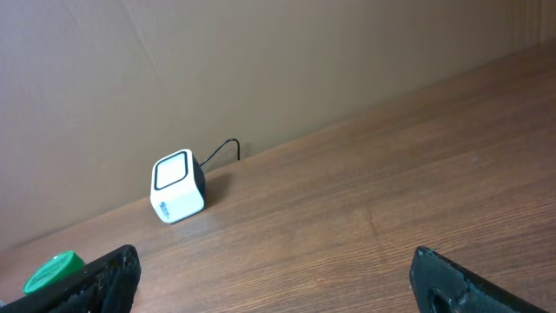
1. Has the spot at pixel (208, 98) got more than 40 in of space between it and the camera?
No.
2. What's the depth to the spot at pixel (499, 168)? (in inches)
That's 12.9 in.
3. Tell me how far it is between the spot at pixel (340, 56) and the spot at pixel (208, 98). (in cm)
Estimated: 28.9 cm.
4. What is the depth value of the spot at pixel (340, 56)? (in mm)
Roughly 572 mm.
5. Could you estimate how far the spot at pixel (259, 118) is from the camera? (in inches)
I'd estimate 24.7 in.
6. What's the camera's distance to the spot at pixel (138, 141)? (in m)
Around 0.643 m.
